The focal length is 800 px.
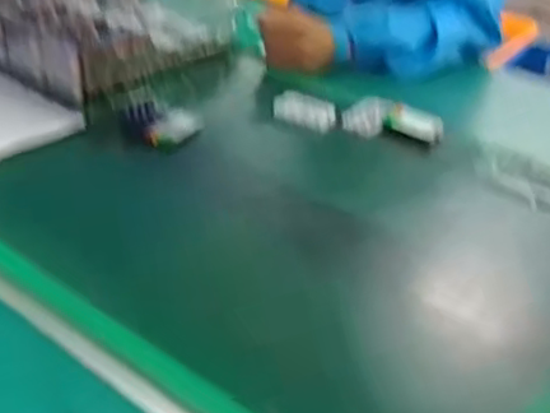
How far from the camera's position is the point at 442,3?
3.506 feet

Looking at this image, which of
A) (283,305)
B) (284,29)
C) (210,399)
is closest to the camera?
(210,399)

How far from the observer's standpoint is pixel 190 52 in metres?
0.944

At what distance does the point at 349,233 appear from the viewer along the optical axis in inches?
32.53

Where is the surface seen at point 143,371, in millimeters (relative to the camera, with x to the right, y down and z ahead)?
(-93, 116, 567)

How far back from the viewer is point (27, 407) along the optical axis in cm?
53.4

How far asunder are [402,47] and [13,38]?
48.9 cm

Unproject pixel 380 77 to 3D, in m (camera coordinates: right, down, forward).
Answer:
(0.138, -0.170, 1.050)

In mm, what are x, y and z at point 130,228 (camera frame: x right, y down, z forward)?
(-164, 25, 905)

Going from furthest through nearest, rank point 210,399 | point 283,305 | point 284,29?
point 284,29
point 283,305
point 210,399

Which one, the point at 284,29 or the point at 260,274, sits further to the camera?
the point at 284,29

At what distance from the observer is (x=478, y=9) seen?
1.062 metres

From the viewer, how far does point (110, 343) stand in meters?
0.585

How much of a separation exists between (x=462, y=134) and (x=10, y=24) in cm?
62.4

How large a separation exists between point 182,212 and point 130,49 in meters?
0.193

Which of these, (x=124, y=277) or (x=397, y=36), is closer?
(x=124, y=277)

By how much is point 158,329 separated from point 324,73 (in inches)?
15.23

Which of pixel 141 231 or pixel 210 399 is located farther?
pixel 141 231

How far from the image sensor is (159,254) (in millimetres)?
907

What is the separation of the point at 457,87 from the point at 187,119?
43.6 cm

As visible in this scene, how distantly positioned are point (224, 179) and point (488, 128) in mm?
524

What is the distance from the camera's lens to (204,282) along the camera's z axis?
901mm

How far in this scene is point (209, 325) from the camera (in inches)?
35.73
